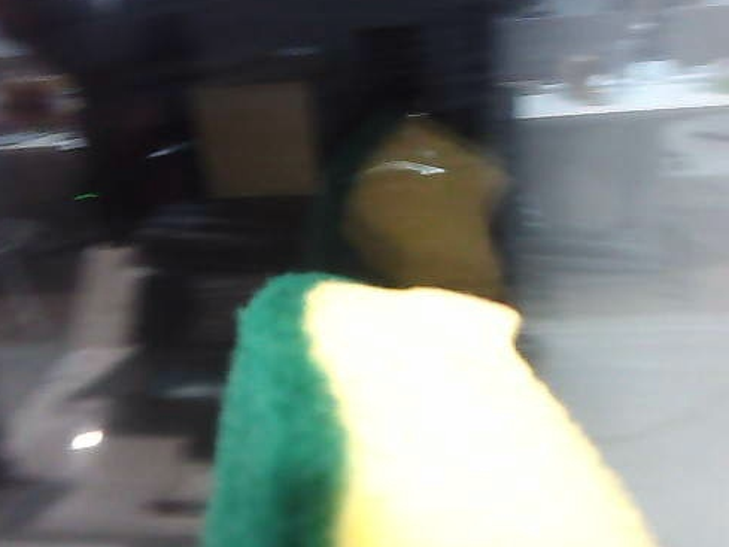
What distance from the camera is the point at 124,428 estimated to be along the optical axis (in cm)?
103.7

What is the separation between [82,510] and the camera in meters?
0.89

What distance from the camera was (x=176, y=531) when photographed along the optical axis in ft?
2.76

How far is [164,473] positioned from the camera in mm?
938

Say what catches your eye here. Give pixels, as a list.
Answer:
- sponge (415,494)
- glass (707,389)

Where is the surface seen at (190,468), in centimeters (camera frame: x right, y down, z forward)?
(-24.5, 27.5, 94.3)

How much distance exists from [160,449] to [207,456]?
0.260ft

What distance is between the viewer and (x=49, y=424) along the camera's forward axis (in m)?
1.07

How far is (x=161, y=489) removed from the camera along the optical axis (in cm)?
91.1

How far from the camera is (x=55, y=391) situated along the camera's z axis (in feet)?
3.77

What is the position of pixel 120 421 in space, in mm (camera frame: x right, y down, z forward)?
(-383, 231, 1054)

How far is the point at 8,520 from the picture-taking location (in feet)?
2.89
